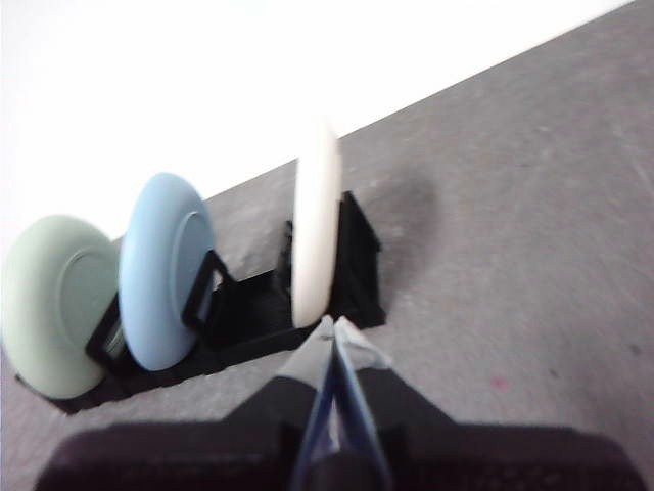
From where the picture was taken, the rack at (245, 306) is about fifty-three centimetres away.
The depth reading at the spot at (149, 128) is seventy-eight centimetres.
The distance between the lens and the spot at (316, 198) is thirty-three centimetres.
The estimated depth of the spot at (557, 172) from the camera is forty-six centimetres.
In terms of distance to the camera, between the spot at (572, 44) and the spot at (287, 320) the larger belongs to the spot at (572, 44).
